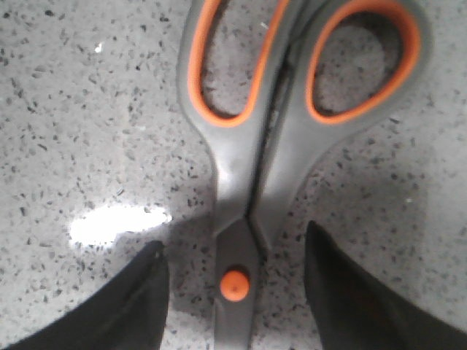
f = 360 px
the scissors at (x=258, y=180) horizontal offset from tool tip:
Right 0.6 cm.
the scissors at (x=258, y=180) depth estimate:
12.3 cm.
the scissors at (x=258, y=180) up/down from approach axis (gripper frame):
Up 2.3 cm.
